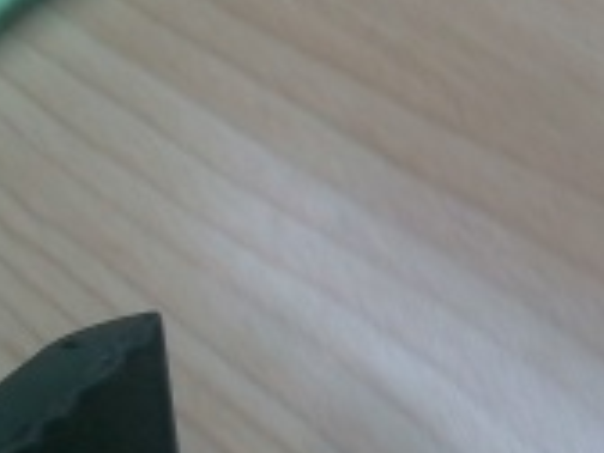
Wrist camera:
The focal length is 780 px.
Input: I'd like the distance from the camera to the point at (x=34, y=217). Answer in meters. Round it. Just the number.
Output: 0.15
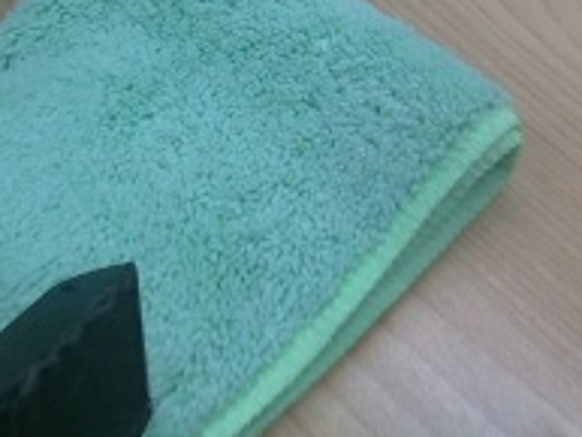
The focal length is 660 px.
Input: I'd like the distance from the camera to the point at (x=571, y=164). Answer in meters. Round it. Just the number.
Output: 0.16
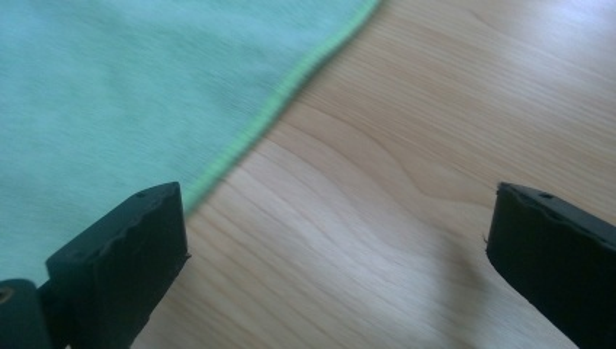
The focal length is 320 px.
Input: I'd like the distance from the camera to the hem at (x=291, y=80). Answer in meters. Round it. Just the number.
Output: 0.15
